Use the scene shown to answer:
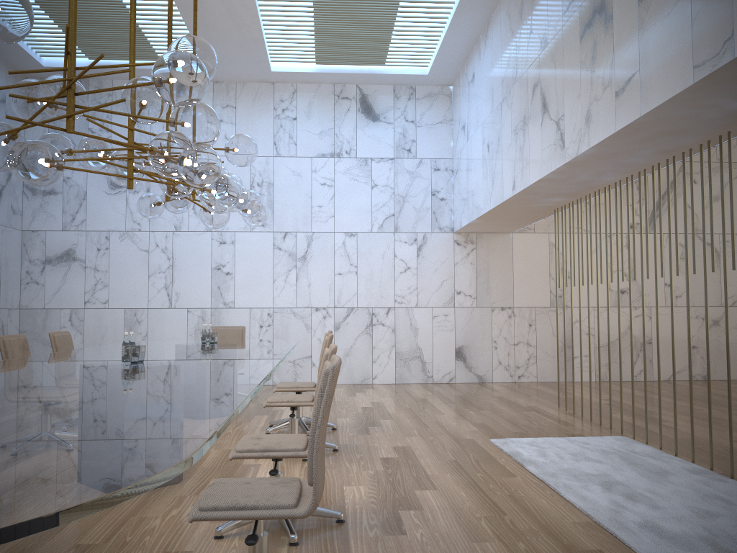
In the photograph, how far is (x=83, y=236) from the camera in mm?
10286

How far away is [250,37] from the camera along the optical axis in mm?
8865

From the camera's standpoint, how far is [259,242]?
10467 millimetres

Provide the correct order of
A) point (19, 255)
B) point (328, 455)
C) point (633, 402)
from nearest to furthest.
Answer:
point (328, 455)
point (633, 402)
point (19, 255)

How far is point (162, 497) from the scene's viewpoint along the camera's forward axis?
410 centimetres

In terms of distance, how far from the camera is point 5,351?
540 centimetres

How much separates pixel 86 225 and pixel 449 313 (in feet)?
19.9

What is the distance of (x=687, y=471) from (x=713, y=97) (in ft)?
8.58

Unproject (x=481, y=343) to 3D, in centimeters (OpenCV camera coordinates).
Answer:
(189, 112, 1062)

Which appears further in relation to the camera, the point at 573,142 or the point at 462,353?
the point at 462,353

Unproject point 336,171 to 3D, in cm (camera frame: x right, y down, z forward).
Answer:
(-53, -174, 1062)

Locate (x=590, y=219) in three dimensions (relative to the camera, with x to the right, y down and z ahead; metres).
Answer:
(2.40, -0.61, 6.90)

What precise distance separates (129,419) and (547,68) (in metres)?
5.40

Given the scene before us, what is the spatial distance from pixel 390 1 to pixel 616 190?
3838mm

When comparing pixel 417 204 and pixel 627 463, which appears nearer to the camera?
pixel 627 463

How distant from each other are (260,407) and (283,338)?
2.57 meters

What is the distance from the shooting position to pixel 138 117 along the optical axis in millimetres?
3531

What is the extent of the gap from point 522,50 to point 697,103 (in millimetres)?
3246

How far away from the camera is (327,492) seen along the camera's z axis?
4188 millimetres

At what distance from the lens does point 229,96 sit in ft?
34.7

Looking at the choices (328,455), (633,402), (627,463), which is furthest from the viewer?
(633,402)

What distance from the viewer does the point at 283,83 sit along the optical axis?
10.6m
